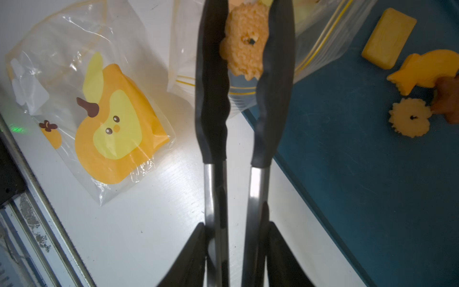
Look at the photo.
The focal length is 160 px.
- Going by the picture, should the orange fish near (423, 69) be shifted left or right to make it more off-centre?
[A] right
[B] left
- A
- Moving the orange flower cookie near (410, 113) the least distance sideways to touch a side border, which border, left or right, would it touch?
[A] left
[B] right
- B
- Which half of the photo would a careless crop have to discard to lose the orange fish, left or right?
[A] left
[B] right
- B
